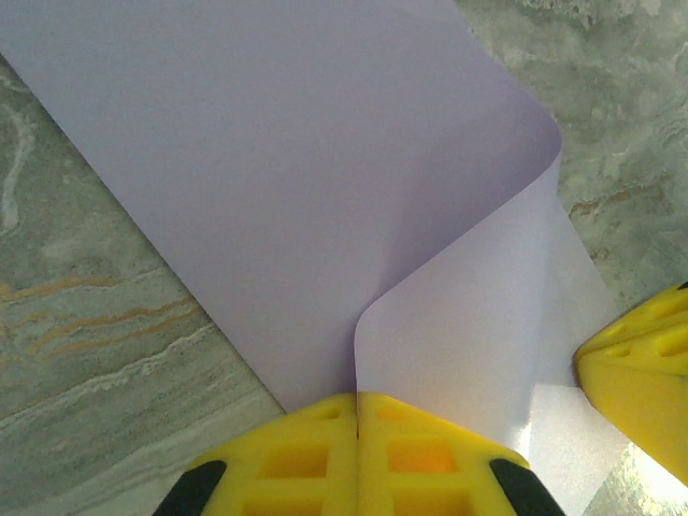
Ranking the point at 433,194 and the point at 174,169 by depth, the farther comes out as the point at 433,194.
Looking through the camera, the point at 520,131 is about 4.8 inches away.
The point at 433,194 and the point at 493,230 sit about 0.8 inches from each other.
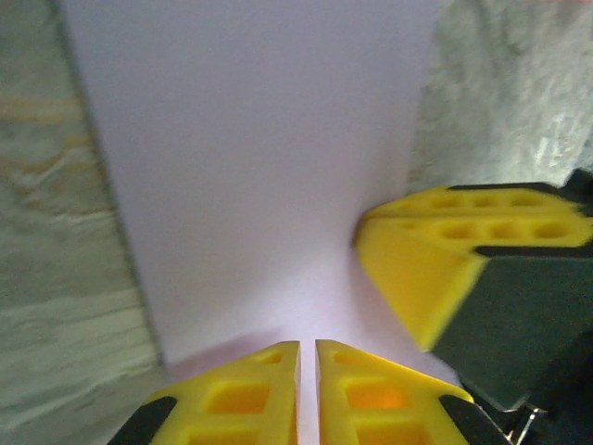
Ranking the point at 408,315 and the point at 361,383 by depth, the farther comes out as the point at 408,315.
Looking through the camera, the point at 330,68 is about 3.3 inches away.
The point at 330,68 and the point at 361,383 sit about 2.7 inches from each other.
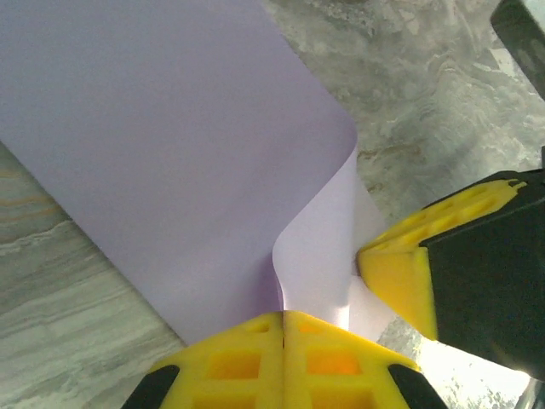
Ranking the point at 374,284 and the point at 35,165 by depth, the farther comes out as the point at 374,284.
Looking through the camera, the point at 315,260 is about 4.8 inches away.
The point at 23,197 and the point at 51,174 sit about 0.3 inches from each other.
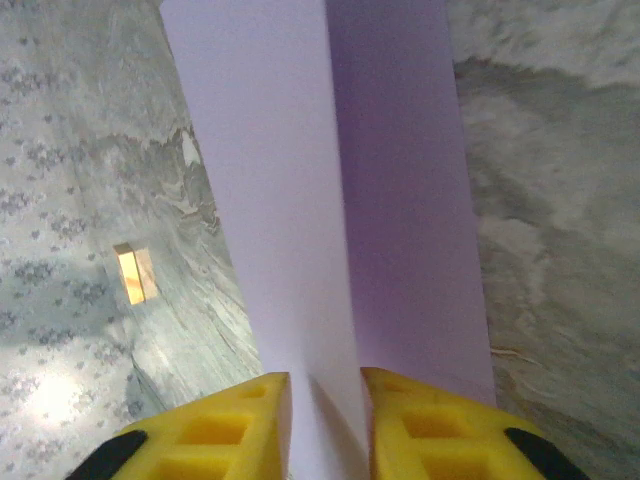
Ranking the point at 167,44 and the point at 251,397 by depth, the farther comes out as the point at 167,44.
Looking through the camera, the point at 231,409 is about 2.8 inches away.
The point at 167,44 and the point at 279,409 sit about 7.0 inches from each other.
